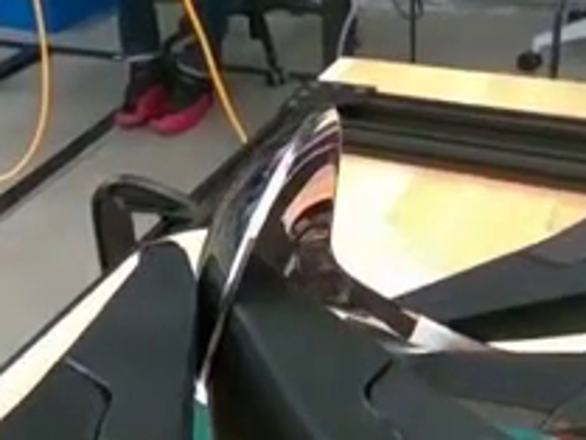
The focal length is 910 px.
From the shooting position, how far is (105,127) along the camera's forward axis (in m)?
2.67

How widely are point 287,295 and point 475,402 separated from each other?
113 mm

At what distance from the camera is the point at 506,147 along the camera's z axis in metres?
0.68

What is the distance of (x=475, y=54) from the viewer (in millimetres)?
2870

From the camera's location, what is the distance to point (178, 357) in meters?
0.08

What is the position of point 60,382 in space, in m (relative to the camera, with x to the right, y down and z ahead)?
(-0.018, 0.013, 0.070)

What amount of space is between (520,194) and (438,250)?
0.09 metres

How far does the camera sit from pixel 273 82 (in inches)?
111.06

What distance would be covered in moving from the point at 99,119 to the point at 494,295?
8.572 ft

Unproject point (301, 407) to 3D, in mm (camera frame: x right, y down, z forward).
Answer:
(0, 14, 70)

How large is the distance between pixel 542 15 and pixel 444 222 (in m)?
2.69

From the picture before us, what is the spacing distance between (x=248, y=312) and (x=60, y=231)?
2.18m

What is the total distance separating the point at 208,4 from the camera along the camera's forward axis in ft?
6.89

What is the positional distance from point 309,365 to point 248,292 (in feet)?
0.05

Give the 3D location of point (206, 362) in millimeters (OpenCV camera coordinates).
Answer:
(-9, 14, 92)

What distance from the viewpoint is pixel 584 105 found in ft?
2.40

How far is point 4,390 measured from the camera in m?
0.46

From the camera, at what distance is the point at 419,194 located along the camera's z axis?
25.66 inches
